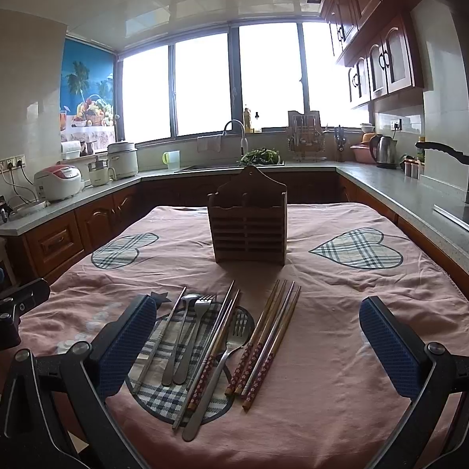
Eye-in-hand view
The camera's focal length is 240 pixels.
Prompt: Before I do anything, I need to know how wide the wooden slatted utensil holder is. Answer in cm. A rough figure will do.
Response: 15

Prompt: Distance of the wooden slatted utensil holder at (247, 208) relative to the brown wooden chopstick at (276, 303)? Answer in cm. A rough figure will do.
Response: 18

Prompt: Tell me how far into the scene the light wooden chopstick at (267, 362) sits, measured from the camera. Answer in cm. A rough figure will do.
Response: 24

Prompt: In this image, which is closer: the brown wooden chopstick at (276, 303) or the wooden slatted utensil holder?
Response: brown wooden chopstick

